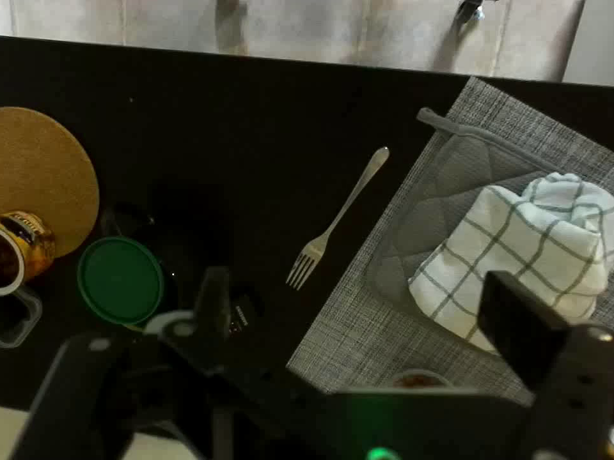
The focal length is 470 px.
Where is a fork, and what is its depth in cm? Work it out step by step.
Location: (330, 230)
Endpoints: (290, 286), (383, 146)
Apparent size = √((383 - 290)² + (286 - 146)²) = 168 px
Actual size ≈ 18.7 cm
Depth = focal length · actual size / apparent size = 470 · 18.7 / 168 = 52.3 cm
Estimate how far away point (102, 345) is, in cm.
10.6
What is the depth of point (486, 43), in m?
1.120
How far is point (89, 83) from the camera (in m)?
0.509
